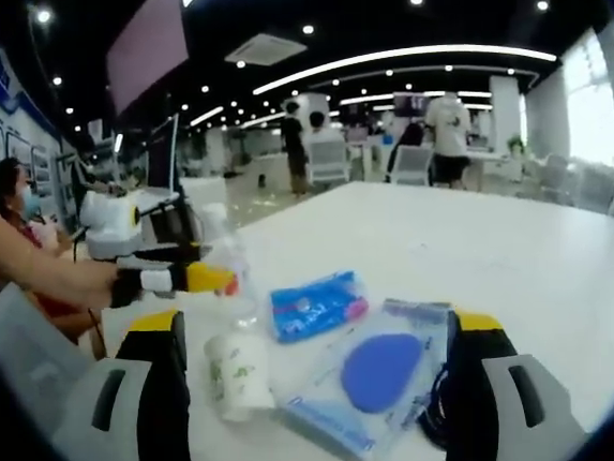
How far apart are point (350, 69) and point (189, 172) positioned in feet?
14.785

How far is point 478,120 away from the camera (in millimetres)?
3877

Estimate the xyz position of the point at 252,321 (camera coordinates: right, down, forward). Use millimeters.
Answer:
(-80, 132, 307)

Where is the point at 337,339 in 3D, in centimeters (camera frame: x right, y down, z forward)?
(3.7, 13.8, 26.3)

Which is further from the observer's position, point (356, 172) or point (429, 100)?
point (356, 172)

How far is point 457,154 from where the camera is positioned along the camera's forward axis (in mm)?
2017

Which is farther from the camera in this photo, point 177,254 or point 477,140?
point 477,140

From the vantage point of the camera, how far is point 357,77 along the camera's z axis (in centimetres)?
442.2

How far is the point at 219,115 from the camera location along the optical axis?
4.659 metres

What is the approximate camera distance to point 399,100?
258.7cm

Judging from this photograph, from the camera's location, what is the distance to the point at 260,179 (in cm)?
507.2

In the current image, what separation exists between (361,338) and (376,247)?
0.264 m

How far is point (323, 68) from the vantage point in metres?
3.575

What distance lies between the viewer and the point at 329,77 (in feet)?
14.855

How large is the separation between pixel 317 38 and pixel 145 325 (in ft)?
13.051

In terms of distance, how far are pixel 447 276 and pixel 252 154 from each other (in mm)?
5368
